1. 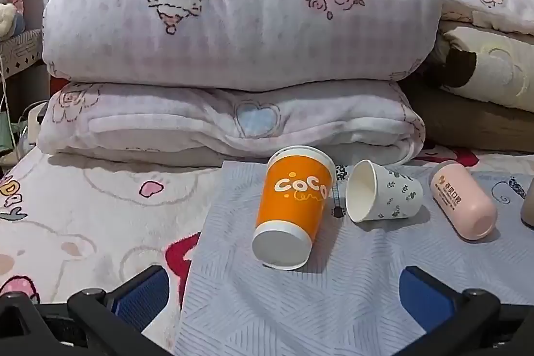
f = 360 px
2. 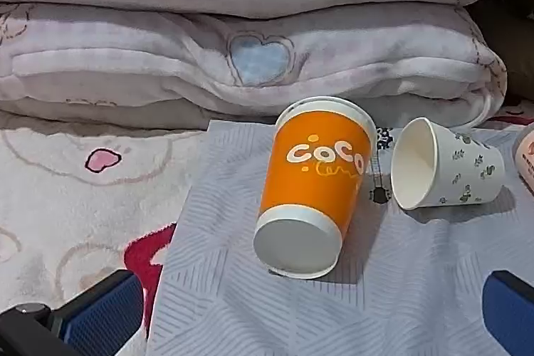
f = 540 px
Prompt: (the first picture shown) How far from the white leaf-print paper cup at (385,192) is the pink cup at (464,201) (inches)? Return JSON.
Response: {"answer_in": 4.2}

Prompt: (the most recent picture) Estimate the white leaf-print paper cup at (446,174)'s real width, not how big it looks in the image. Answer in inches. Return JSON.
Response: {"answer_in": 2.5}

